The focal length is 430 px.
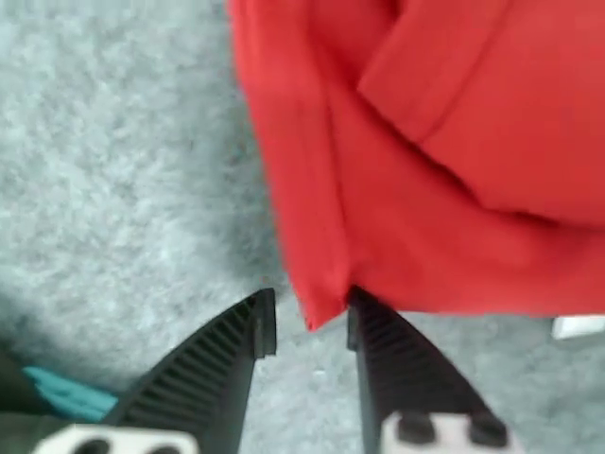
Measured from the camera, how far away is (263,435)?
13.8cm

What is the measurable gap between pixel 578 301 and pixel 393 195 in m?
0.058

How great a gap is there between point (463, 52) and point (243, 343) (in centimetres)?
8.9

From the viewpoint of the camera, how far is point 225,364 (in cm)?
9.6

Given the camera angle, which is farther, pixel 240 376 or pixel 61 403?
pixel 61 403

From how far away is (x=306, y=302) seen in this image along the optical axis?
0.122m

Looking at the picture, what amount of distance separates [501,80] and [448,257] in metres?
0.047

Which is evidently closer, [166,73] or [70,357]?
[166,73]

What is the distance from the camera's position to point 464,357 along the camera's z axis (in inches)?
4.91

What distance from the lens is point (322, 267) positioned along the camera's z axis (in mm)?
121

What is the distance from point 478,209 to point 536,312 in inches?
1.31

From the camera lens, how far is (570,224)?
11.5cm

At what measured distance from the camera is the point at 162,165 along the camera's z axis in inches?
4.57

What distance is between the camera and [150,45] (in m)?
0.107

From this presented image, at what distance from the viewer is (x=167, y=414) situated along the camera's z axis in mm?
82

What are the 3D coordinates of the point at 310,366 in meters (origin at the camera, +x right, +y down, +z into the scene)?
(0.003, 0.042, 0.129)

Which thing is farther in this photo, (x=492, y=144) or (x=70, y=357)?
(x=70, y=357)

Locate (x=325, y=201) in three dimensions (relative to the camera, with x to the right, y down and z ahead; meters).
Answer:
(0.007, -0.007, 0.116)

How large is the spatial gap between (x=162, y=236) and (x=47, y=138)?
0.130ft

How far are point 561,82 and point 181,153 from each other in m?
0.097

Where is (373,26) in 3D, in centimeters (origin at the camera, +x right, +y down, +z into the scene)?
(1.8, -4.9, 10.3)
